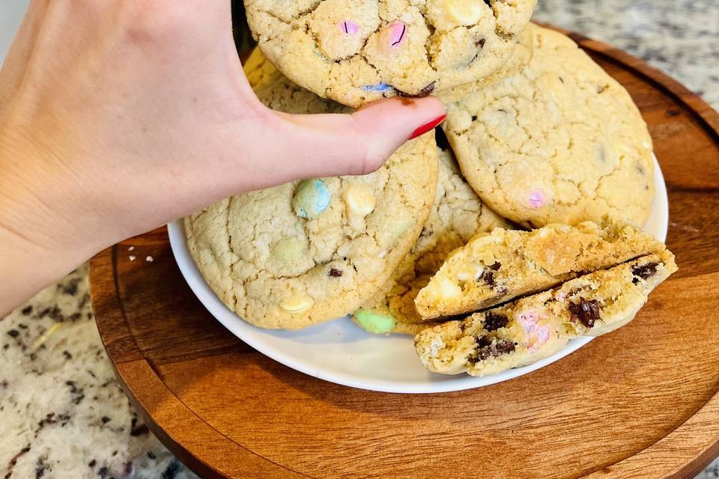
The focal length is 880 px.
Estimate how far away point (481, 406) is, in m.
0.31
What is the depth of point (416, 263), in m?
0.32
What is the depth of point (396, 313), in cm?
30.9
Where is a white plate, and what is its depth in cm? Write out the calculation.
Location: (359, 346)
Edges: (235, 334), (666, 233)
Span in pixels = sqrt((666 - 235)^2 + (334 - 233)^2) = 443 px
Real span: about 15.5 cm
Depth = focal length * real span / span in pixels = 880 * 15.5 / 443 = 30.8 cm
